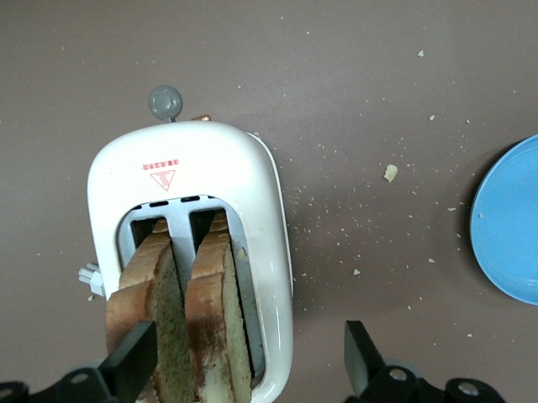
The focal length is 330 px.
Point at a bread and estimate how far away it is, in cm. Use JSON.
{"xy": [217, 343], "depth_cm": 15.4}
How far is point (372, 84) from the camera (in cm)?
35.6
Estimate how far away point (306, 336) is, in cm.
40.0
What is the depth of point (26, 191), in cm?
38.2
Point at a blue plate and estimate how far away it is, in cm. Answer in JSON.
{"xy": [505, 206], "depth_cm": 36.7}
